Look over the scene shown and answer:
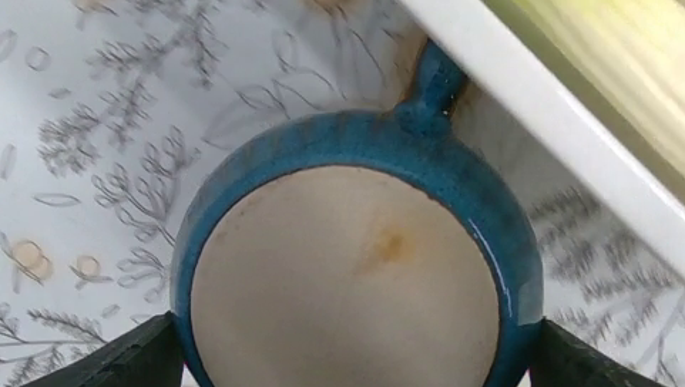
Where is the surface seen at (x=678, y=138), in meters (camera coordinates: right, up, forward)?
(0.072, 0.012, 0.129)

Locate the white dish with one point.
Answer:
(610, 165)

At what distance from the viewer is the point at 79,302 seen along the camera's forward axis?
0.649 feet

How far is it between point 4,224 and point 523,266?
0.536 ft

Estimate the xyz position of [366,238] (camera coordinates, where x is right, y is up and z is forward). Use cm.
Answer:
(0.5, -0.8, 11.3)

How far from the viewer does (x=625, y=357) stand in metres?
0.182

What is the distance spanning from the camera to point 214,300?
0.122 m

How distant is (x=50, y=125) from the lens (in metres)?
0.190

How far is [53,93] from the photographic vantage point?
0.189m

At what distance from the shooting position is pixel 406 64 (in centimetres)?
17.7

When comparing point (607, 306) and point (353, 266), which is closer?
point (353, 266)

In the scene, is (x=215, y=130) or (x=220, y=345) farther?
(x=215, y=130)

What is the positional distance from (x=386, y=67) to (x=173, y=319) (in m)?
0.091

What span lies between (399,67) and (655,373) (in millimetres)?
122

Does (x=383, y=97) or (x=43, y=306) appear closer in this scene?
(x=383, y=97)

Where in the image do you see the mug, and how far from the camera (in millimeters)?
[348,315], 116 millimeters

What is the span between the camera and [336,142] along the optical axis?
11.6 centimetres

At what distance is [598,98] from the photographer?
0.442 feet

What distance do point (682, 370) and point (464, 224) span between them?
0.119m
